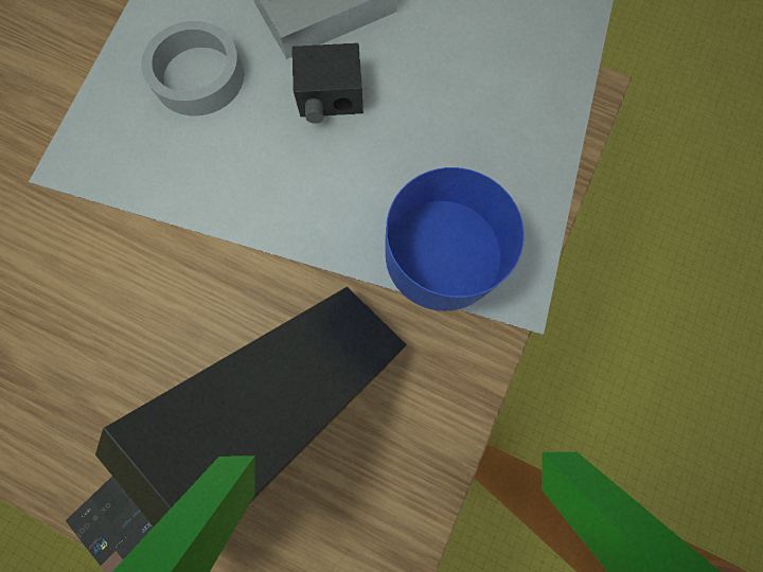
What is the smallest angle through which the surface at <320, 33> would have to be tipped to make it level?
90 degrees.
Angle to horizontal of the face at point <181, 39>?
90 degrees.
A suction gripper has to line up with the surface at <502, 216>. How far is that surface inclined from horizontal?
89 degrees.
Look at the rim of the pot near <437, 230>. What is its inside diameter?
112 mm.
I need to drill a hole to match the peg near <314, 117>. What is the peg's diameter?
18 mm.
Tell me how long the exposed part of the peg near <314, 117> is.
16 mm.
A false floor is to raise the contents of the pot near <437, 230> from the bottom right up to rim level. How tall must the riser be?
63 mm.
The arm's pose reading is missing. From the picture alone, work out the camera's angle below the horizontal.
76 degrees.
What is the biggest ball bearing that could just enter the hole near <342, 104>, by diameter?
20 mm.
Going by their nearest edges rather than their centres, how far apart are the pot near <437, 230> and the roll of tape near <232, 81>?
221 mm.
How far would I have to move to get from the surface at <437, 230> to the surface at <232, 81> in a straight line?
261 mm.
